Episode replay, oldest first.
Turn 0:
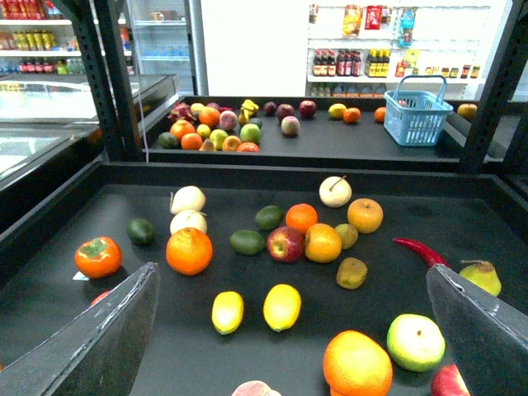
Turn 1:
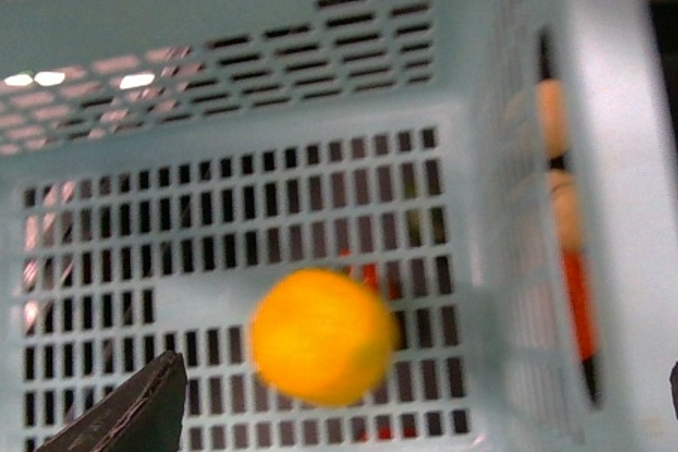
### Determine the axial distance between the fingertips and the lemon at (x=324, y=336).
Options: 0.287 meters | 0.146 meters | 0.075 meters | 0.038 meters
0.146 meters

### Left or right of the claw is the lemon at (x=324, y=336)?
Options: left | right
left

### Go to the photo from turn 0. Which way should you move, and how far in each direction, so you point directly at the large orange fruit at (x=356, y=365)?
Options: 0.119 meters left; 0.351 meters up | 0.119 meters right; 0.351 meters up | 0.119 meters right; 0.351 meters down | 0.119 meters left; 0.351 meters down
0.119 meters right; 0.351 meters down

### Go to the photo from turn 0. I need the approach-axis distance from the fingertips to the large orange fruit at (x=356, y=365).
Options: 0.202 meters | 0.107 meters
0.202 meters

